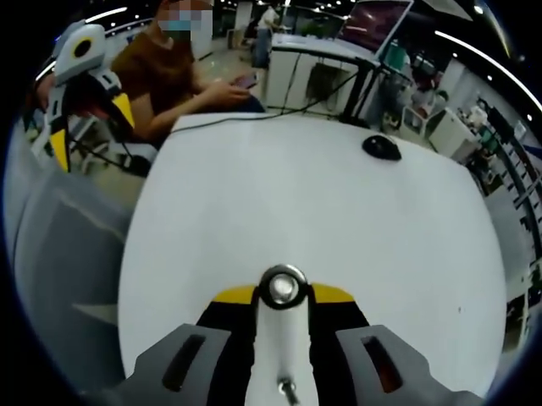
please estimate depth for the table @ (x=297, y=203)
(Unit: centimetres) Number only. 25.6
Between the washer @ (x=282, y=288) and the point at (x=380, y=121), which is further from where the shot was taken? point at (x=380, y=121)
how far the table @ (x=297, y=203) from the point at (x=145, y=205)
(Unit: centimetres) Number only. 23.5
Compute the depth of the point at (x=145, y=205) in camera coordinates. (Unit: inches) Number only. 8.8
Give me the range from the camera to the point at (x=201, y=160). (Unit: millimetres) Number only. 280
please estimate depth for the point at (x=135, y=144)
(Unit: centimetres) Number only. 45.8
